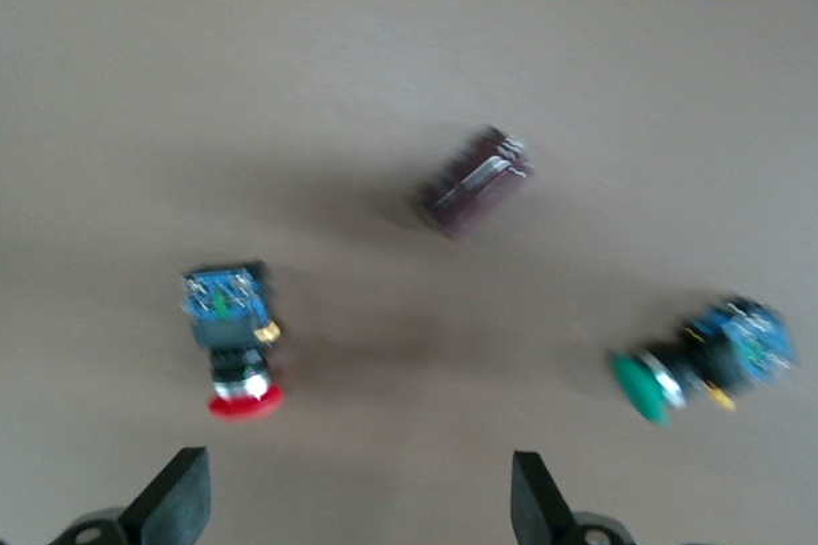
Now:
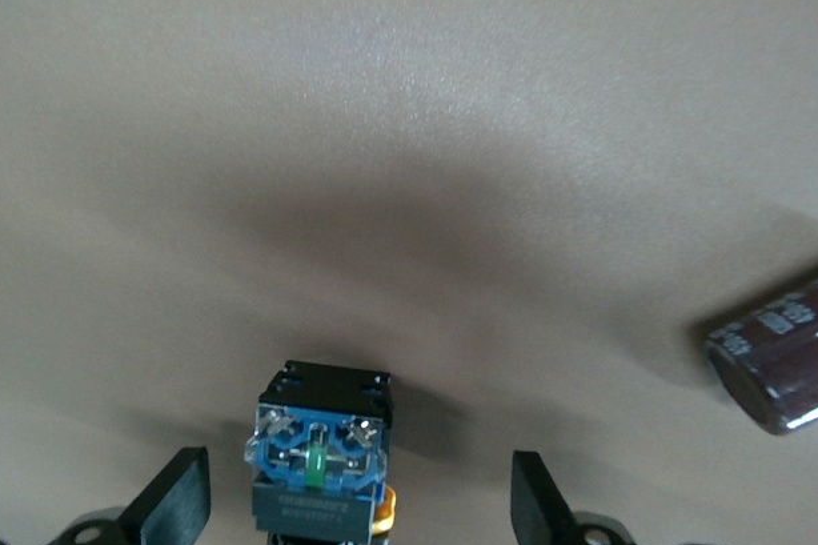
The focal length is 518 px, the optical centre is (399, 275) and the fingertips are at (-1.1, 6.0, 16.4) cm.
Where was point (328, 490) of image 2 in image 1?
[230, 318]
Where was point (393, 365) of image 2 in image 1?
[261, 256]
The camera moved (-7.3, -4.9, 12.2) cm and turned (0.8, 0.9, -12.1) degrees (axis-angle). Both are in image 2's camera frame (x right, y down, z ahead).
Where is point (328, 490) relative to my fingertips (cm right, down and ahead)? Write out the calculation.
In image 1: (230, 318)
Lens distortion: small
Without the rotation = (230, 318) rotated by (-0.8, -0.9, 12.1) degrees = (215, 288)
Shift in y = 288 - 490 = -202 px
Pixels from centre = 288 - 275 = 13 px
Depth = (focal length * move down - pixels from centre * move ahead) / shift = (518 * (-4.9) - 13 * 12.2) / (-202) = (-2538.2 - 158.6) / (-202) = -2696.8 / (-202) = 13.4 cm
Right of the camera = (x - centre x) * depth / focal length = (328 - 399) * 13.4 / 518 = -1.8 cm
Down from the camera = (y - centre y) * depth / focal length = (490 - 275) * 13.4 / 518 = 5.6 cm
Offset = (right, down, depth) - fingertips = (-1.8, 5.6, 13.4) - (-1.1, 6.0, 16.4) = (-0.7, -0.4, -3.0) cm
Is that point where the fingertips would close? maybe
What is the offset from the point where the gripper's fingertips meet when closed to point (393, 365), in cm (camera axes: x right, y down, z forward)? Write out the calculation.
In image 1: (261, 256)
Lens distortion: small
Without the rotation = (261, 256) rotated by (-0.8, -0.9, 12.1) degrees = (259, 234)
Shift in x = 259 - 393 = -134 px
Pixels from centre = 259 - 399 = -140 px
Depth = (focal length * move right - pixels from centre * move ahead) / shift = (518 * (-7.3) - (-140) * 12.2) / (-134) = (-3781.4 - (-1708)) / (-134) = -2073.4 / (-134) = 15.5 cm
Right of the camera = (x - centre x) * depth / focal length = (393 - 399) * 15.5 / 518 = -0.2 cm
Down from the camera = (y - centre y) * depth / focal length = (365 - 275) * 15.5 / 518 = 2.7 cm
Offset = (right, down, depth) - fingertips = (-0.2, 2.7, 15.5) - (-1.1, 6.0, 16.4) = (0.9, -3.3, -0.9) cm
Is that point where the fingertips would close? no
